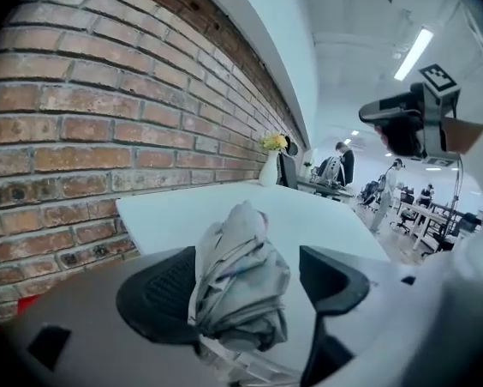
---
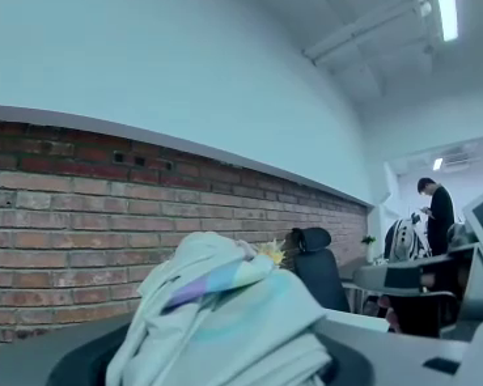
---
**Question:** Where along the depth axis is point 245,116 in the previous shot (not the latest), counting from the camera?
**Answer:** Seen from the camera, point 245,116 in the previous shot (not the latest) lies at a depth of 599mm.

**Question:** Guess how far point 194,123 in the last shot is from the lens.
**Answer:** The z-distance from the camera to point 194,123 in the last shot is 709mm.

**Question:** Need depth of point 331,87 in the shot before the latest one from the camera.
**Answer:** In camera coordinates, point 331,87 in the shot before the latest one has a depth of 2292mm.

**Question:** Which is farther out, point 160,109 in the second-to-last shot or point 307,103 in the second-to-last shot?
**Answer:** For point 160,109 in the second-to-last shot versus point 307,103 in the second-to-last shot, the deeper object is point 307,103 in the second-to-last shot.

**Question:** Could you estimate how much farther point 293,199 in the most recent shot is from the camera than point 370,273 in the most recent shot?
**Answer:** The depth of point 293,199 in the most recent shot minus the depth of point 370,273 in the most recent shot comes out to 1189mm.

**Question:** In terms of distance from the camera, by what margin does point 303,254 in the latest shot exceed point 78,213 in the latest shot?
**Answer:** Relative to the camera, point 303,254 in the latest shot is deeper than point 78,213 in the latest shot by 635mm.

